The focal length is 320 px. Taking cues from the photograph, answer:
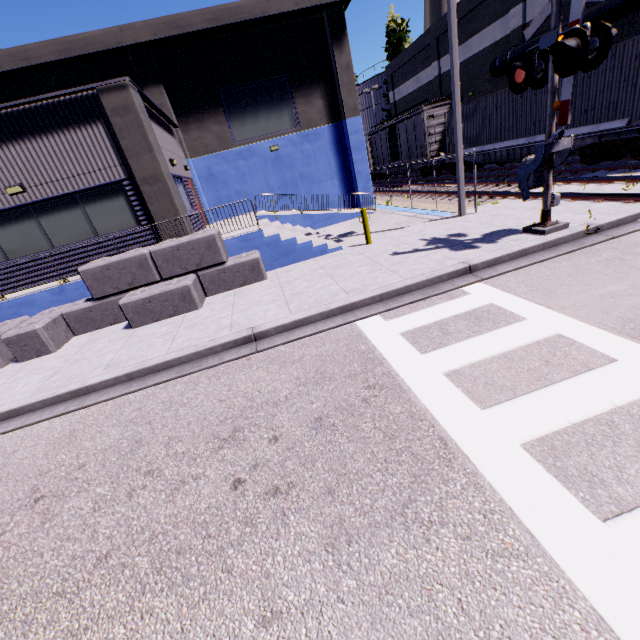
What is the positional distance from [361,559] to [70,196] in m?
13.2

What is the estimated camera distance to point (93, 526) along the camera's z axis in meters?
3.58

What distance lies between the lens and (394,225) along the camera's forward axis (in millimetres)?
13430

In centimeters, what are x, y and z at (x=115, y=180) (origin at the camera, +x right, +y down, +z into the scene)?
(-679, -463, 1062)

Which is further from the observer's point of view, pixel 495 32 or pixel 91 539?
pixel 495 32

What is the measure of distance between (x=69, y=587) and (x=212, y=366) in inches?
144

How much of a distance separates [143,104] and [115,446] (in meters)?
11.1

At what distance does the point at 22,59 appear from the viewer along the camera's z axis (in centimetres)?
1432

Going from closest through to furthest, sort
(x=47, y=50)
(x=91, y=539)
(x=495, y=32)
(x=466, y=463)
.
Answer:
(x=466, y=463) < (x=91, y=539) < (x=47, y=50) < (x=495, y=32)

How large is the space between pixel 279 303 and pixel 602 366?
6.06 m

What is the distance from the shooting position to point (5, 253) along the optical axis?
10.8 m

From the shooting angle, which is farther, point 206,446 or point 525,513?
point 206,446

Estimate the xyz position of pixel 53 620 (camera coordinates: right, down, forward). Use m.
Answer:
(-2.33, 2.62, 2.79)

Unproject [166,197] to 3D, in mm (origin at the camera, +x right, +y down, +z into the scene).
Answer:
(-5243, -4184, 10930)

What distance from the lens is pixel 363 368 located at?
506 centimetres

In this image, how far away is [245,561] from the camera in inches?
112

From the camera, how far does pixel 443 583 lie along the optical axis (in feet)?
7.79

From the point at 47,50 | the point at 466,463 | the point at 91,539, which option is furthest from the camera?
the point at 47,50

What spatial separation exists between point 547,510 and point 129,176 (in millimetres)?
13131

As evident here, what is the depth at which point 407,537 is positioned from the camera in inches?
107

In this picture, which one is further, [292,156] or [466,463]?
[292,156]

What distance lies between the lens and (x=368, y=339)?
5.83m

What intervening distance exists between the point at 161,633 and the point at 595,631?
305cm
